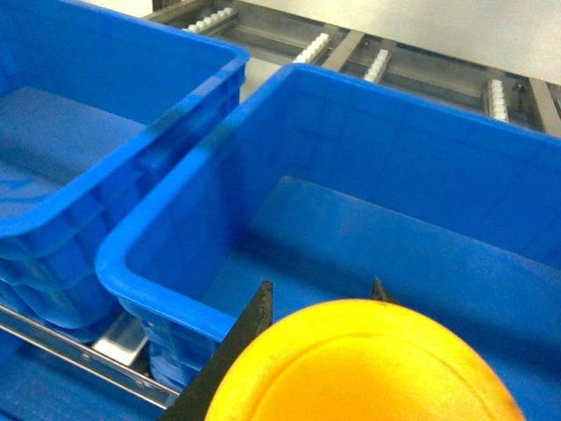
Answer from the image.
Given the spot at [123, 21] and the yellow button near [364, 363], return the one farther from the camera. -> The spot at [123, 21].
Need depth of the spot at [17, 197] from the camera. A rough figure will do. -> 43 cm.
How far would I have to move to get from the spot at [527, 154] to the yellow button near [364, 363] in a straight line? A rough figure will do. -> 39 cm.
Depth estimate for the spot at [527, 154], please. A rough figure will do. -> 36 cm.
Compute the depth of the spot at [134, 348] in camera coordinates. A rough figure will do. -> 31 cm.
Please compare the spot at [220, 26] and the spot at [164, 209] and say which is nearer to the camera. -> The spot at [164, 209].
So how far away from us is the spot at [410, 174] in this picture? A rough figure will do. -> 43 cm.
